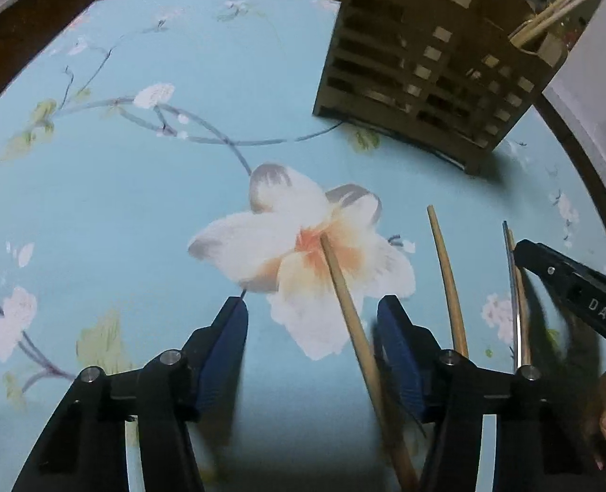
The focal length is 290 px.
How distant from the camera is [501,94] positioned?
0.465 feet

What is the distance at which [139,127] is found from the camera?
16.0 centimetres

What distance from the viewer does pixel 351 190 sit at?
170mm

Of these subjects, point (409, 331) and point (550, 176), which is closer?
point (409, 331)

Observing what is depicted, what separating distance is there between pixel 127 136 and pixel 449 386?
209 millimetres

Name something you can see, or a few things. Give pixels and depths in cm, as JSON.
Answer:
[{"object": "floral tablecloth", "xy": [136, 182], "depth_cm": 14.2}]

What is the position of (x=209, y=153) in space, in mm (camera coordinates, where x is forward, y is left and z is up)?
(161, 56, 54)

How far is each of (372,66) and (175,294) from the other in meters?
0.172

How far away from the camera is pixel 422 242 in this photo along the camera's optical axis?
0.163m

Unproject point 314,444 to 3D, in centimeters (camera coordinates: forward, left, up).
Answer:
(10.5, -0.4, -8.6)

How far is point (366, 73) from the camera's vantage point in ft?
0.527

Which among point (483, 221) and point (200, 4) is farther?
point (200, 4)

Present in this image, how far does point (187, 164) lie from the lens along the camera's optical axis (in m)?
0.155

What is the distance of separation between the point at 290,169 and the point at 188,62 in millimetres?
149

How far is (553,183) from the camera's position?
0.806 feet

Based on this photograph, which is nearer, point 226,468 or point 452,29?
point 226,468

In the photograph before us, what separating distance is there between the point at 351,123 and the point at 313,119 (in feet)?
0.095

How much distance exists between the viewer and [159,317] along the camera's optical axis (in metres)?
0.116
